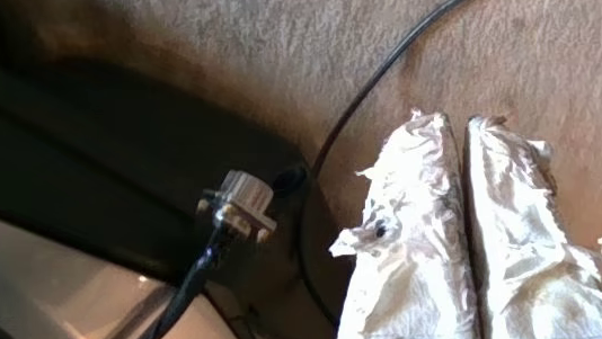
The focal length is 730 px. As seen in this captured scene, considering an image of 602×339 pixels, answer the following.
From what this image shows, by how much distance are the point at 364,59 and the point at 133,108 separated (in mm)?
163

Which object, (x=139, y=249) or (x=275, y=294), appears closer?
(x=139, y=249)

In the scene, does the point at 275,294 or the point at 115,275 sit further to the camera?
the point at 275,294

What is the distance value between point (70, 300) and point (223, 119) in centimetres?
20.5

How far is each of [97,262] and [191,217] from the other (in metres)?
0.055

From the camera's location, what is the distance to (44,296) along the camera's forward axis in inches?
13.54

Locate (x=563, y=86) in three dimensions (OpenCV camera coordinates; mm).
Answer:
(193, -61, 521)

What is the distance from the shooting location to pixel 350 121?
1.854 feet

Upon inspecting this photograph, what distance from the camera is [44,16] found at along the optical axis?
54.7 centimetres

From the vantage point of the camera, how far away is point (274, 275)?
0.417m

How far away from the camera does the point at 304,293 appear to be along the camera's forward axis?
45.6 centimetres

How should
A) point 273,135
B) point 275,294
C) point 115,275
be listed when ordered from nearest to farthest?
point 115,275, point 275,294, point 273,135

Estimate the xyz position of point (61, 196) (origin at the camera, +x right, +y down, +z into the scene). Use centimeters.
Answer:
(-10.4, 1.2, 33.9)

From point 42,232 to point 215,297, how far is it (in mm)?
89

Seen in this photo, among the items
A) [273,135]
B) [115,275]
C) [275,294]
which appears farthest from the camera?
[273,135]

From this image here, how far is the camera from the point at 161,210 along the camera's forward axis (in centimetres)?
37.0

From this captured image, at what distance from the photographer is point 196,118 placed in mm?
507

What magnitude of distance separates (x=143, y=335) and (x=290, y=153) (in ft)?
0.678

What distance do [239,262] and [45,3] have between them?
0.279 metres

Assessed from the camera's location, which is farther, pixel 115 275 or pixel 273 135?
pixel 273 135

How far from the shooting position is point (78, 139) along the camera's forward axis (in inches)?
14.33

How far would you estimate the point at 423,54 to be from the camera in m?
0.521

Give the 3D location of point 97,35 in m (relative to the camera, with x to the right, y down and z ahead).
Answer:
(-0.144, -0.096, 0.551)
